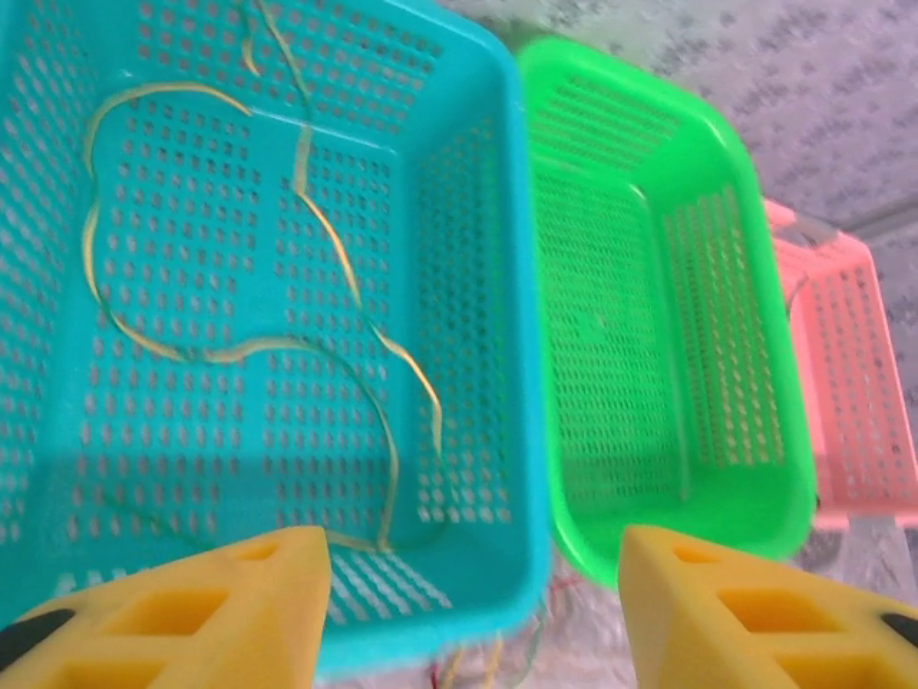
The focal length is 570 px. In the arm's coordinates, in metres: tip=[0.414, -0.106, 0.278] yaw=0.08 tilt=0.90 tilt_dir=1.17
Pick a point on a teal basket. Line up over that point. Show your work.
Teal basket: at (141, 460)
Going straight down, the gripper lands at: (236, 538)
Gap right in the image ≈ -0.053 m
Gap up in the image ≈ 0.038 m
Image right, in the arm's axes = (cos(yaw), sin(yaw)) = (cos(0.08), sin(0.08)) = (0.997, 0.080)
Image up, in the arm's axes = (-sin(yaw), cos(yaw)) = (-0.080, 0.997)
Move = gap right · image right + gap up · image up = -0.053 · (0.997, 0.080) + 0.038 · (-0.080, 0.997) = (-0.056, 0.034) m
Goal = tip + move = (0.414, -0.106) + (-0.056, 0.034) = (0.358, -0.072) m
Length of the move = √((-0.056)² + 0.034²) = 0.066 m
Lined up to begin with (within 0.02 m)? 0.066 ≥ 0.02, so no
